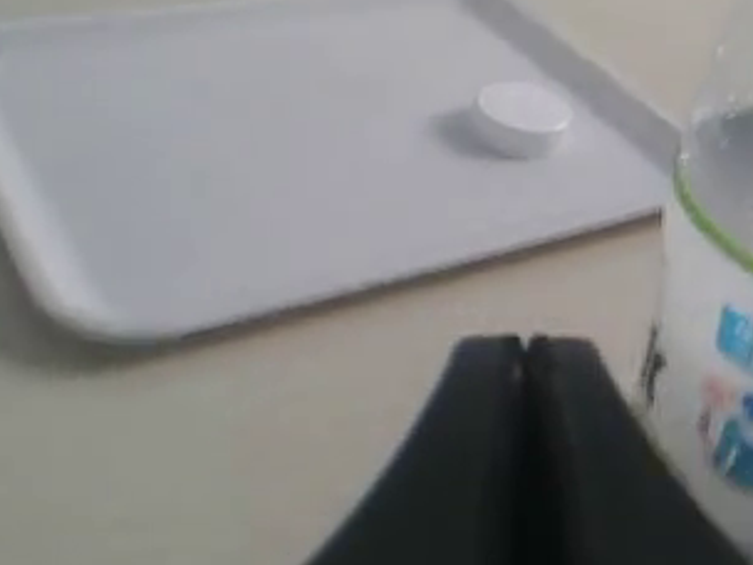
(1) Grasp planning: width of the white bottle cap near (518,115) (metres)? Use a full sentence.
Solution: The real width of the white bottle cap near (518,115) is roughly 0.042 m.
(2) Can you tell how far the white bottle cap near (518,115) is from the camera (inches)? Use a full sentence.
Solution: The white bottle cap near (518,115) appears at a camera distance of 19.9 in.
